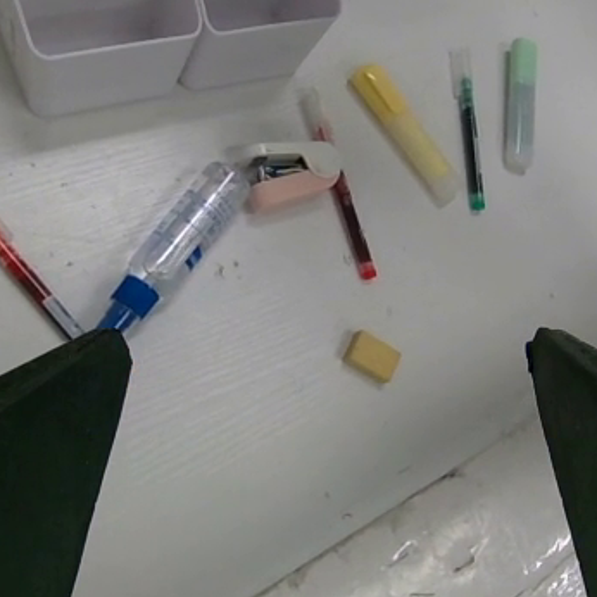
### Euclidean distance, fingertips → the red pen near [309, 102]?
Roughly 14.2 inches

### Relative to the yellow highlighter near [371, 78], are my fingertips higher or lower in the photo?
Lower

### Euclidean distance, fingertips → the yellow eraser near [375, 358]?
Roughly 11.6 inches

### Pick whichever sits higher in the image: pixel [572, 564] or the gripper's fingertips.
The gripper's fingertips

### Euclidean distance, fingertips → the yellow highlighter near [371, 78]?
Roughly 14.9 inches

